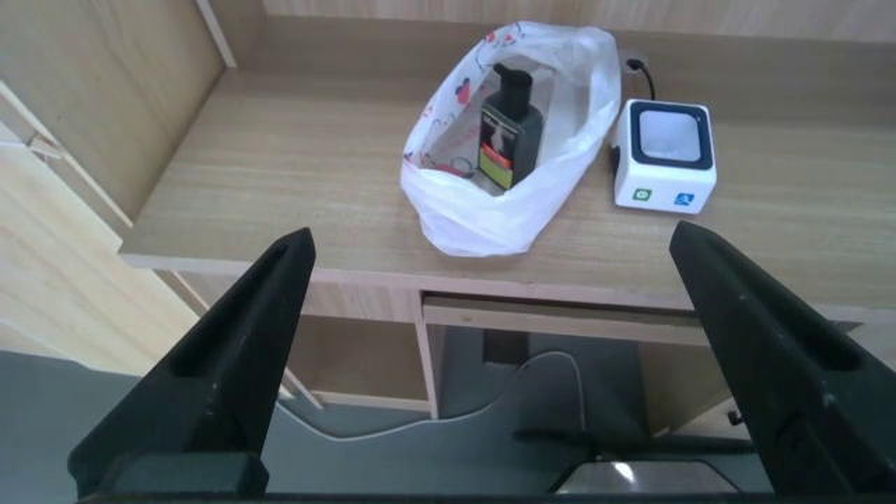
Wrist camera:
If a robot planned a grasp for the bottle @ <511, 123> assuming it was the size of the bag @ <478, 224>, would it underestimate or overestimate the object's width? overestimate
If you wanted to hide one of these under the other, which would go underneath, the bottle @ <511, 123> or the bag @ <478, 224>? the bottle
